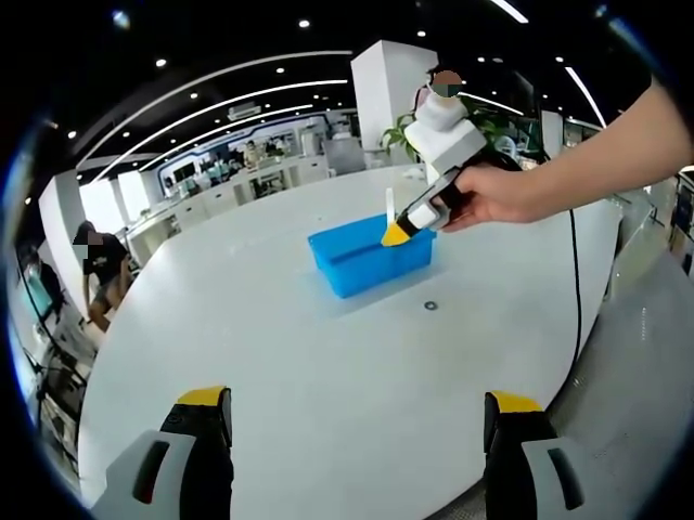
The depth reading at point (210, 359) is 24.6 cm.
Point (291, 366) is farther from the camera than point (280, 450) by 7.7 cm.
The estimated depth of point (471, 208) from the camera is 23.9 cm.
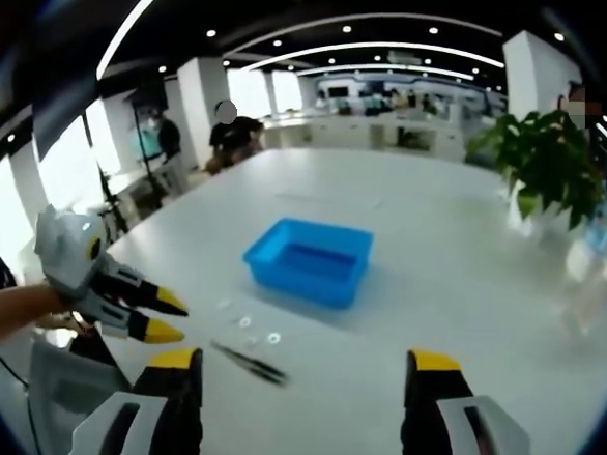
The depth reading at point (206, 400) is 17.8 cm.
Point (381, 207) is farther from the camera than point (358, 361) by 29.2 cm.
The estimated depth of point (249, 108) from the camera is 462.0 cm.
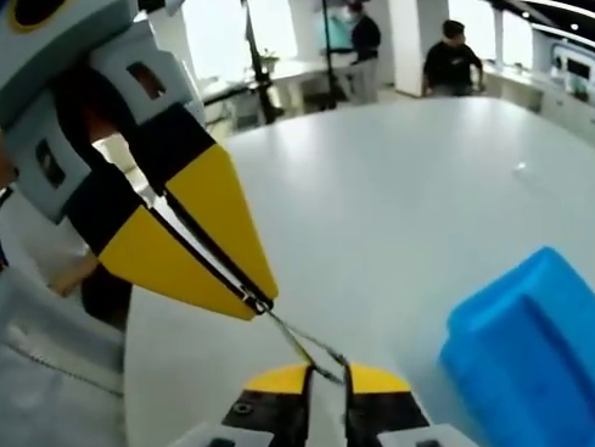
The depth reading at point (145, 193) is 81.6 cm.
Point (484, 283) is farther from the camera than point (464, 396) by 6.6 cm.
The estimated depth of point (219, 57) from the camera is 316.7 cm.
